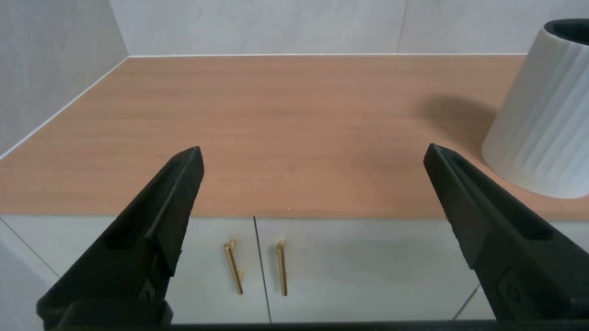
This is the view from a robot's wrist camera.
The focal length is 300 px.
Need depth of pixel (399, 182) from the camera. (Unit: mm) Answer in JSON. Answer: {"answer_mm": 440}
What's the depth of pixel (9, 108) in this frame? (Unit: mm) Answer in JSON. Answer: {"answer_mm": 526}
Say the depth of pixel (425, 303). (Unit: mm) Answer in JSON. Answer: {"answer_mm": 621}
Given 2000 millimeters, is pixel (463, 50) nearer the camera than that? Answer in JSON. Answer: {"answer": true}
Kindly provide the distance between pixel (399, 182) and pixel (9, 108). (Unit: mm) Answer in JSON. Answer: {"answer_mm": 683}
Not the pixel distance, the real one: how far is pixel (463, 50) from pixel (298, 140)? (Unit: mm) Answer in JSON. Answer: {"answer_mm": 656}
